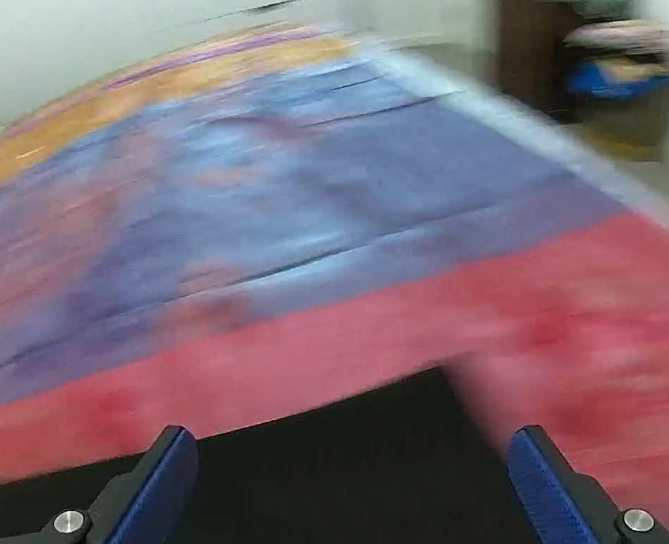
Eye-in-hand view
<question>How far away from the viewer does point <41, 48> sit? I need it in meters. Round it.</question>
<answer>Around 1.63 m</answer>
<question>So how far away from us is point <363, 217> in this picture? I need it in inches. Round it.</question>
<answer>Around 15 in</answer>
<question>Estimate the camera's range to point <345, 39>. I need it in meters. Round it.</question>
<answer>Around 1.00 m</answer>
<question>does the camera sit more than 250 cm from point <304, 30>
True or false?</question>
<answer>False</answer>
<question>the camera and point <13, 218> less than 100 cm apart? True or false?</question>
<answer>True</answer>
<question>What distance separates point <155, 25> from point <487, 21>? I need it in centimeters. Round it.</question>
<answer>Around 155 cm</answer>
